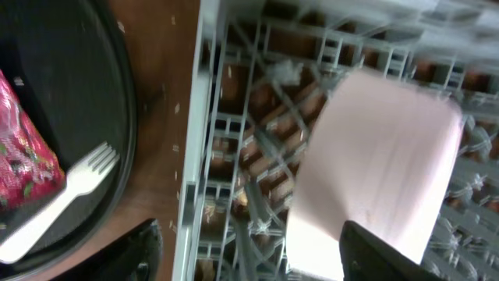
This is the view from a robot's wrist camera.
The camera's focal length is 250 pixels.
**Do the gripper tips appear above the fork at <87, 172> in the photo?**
No.

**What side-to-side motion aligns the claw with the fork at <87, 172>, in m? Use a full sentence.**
To be in line with the fork at <87, 172>, the fingertips should slide 0.151 m left.

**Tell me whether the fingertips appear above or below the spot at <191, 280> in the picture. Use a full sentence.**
In the picture, the fingertips are above the spot at <191, 280>.

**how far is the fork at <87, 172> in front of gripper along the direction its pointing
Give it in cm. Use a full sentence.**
Counting only the direction the gripper points, the fork at <87, 172> is ahead of the jaw tips by 12.9 cm.

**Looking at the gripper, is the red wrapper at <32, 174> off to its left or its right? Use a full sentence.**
The side of the gripper that the red wrapper at <32, 174> is on is the left.

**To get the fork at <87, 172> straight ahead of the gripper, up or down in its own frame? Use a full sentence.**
For pointing at the fork at <87, 172>, the required vertical shift in the tool frame is down.

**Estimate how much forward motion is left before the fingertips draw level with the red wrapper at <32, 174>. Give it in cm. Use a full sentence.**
The fingertips would draw even with the red wrapper at <32, 174> after a forward move of 12.3 cm.

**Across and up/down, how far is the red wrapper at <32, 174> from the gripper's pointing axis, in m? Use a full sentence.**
In the gripper's frame, pointing the fingers straight at the red wrapper at <32, 174> calls for a shift of 0.198 m left and 0.053 m down.

